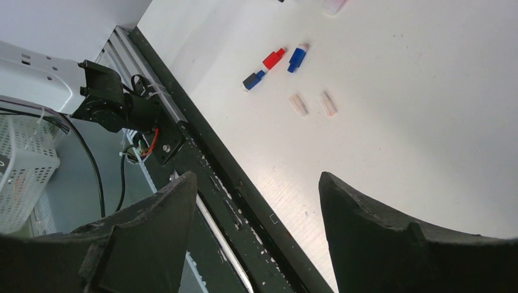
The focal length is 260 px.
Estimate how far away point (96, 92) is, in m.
0.369
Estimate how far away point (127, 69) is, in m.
0.579
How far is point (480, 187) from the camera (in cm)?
24.6
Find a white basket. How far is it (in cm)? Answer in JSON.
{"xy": [27, 149], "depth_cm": 60.9}
